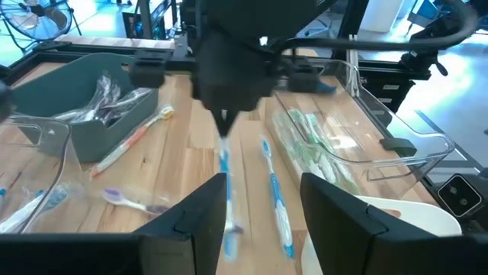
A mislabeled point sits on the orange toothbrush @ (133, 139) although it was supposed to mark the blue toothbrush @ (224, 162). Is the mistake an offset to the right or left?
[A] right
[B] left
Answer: B
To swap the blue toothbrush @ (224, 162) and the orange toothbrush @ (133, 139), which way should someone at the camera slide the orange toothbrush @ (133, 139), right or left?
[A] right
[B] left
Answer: A
